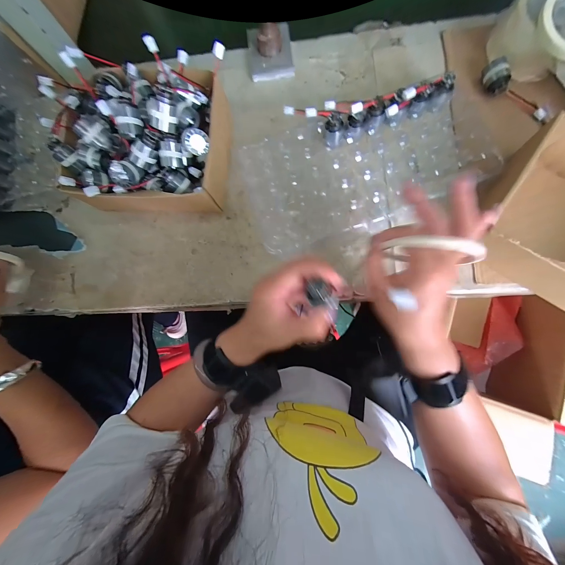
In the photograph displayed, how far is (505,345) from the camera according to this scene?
808 millimetres

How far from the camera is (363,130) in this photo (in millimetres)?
358

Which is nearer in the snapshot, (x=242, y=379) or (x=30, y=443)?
(x=242, y=379)

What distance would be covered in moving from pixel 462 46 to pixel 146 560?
2.233 feet

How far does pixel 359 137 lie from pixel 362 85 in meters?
0.095

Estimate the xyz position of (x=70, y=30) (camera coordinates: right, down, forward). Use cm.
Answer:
(-39.4, -46.8, 44.1)

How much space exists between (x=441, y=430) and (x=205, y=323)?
0.411 m

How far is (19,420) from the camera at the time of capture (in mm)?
295

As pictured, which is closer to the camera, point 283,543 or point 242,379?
point 283,543

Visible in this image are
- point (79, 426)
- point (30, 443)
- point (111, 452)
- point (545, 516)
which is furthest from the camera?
point (545, 516)

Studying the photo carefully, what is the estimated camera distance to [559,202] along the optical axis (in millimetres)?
328

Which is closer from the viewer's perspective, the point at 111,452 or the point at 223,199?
the point at 111,452

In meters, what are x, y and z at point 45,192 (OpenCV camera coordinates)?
(-0.394, -0.150, 0.393)

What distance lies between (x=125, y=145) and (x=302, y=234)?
267 millimetres

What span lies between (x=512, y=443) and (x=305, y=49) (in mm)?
1098

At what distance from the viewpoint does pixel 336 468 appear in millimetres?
201

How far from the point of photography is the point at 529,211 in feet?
1.087

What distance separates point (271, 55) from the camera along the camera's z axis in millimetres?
393

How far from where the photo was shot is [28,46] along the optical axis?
0.363 metres

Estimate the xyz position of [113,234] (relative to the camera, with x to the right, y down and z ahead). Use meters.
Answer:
(-0.268, -0.076, 0.376)

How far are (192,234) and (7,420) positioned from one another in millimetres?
320

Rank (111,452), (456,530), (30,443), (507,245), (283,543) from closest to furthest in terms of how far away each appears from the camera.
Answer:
1. (283,543)
2. (456,530)
3. (111,452)
4. (507,245)
5. (30,443)

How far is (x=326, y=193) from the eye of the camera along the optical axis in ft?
1.177
